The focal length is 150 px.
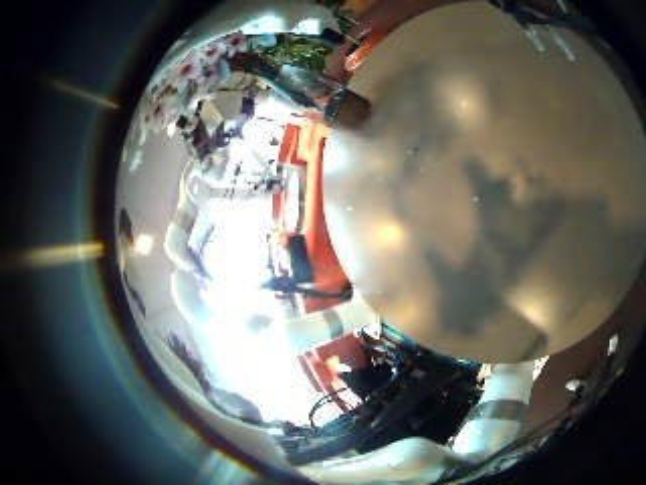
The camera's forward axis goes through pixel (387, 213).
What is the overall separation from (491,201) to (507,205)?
23 mm

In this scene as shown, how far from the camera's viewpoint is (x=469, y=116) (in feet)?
0.628

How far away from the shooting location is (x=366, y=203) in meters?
0.357

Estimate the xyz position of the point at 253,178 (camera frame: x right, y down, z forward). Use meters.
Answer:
(-4.095, -1.058, 3.563)

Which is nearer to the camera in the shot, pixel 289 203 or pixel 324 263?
pixel 324 263

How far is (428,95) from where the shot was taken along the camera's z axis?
0.778 ft

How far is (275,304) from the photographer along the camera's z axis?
125.50 inches

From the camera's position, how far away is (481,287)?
0.182m

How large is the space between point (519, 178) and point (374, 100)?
0.383 metres

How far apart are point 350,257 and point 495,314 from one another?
35.7 cm

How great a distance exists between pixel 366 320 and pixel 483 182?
478mm

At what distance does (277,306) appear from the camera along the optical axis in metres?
3.208

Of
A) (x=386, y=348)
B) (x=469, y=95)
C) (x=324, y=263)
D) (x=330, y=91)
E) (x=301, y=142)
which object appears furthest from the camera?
(x=301, y=142)

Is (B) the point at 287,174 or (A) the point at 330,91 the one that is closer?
(A) the point at 330,91

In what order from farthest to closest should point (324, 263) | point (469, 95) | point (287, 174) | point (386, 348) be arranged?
point (287, 174) > point (324, 263) > point (386, 348) > point (469, 95)

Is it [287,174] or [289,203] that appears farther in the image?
[287,174]

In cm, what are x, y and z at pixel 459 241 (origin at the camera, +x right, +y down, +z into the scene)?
(10.6, 4.1, 21.0)

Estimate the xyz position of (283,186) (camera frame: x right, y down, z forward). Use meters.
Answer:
(-3.385, -0.866, 4.273)

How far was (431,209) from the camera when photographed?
0.243 m

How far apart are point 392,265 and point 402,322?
12.7 centimetres

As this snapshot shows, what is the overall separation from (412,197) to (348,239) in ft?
0.776

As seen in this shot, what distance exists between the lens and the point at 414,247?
0.264 m

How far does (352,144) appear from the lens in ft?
1.338
